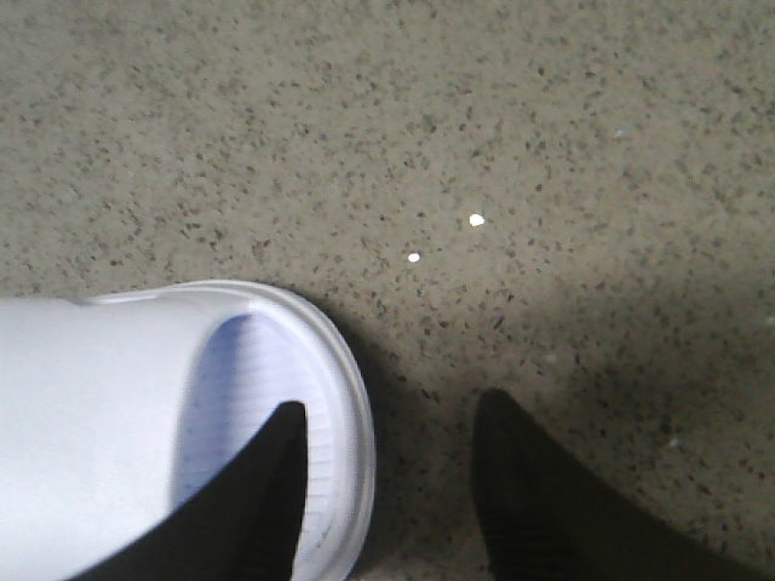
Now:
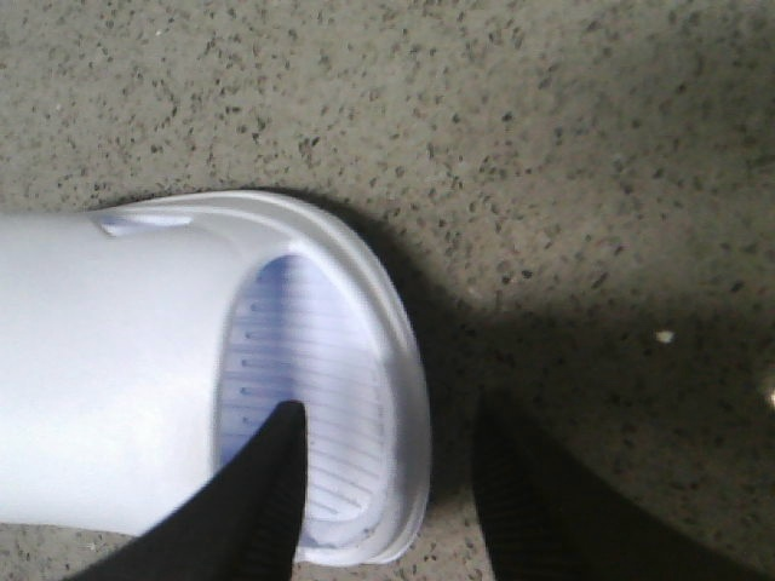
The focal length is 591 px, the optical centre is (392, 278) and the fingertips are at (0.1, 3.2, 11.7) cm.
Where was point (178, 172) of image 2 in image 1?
[135, 279]
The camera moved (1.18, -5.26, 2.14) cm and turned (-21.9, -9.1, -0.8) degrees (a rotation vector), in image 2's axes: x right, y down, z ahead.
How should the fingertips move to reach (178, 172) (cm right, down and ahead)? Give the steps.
In image 1: (135, 279)
Lens distortion: small
With the camera's turn undone = (135, 279) rotated by (21.9, 9.1, 0.8) degrees = (228, 45)
Parallax in y = 45 - 172 = -127 px
Pixels from centre = 45 - 278 = -233 px
Depth = (focal length * move down - pixels from centre * move ahead) / parallax = (591 * (-5.26) - (-233) * 2.14) / (-127) = (-3108.66 - (-498.62)) / (-127) = -2610.04 / (-127) = 20.6 cm
Right of the camera = (x - centre x) * depth / focal length = (178 - 392) * 20.6 / 591 = -7.5 cm
Down from the camera = (y - centre y) * depth / focal length = (172 - 278) * 20.6 / 591 = -3.7 cm
Offset = (right, down, depth) - fingertips = (-7.5, -3.7, 20.6) - (0.1, 3.2, 11.7) = (-7.6, -6.9, 8.9) cm
Between the fingers? no
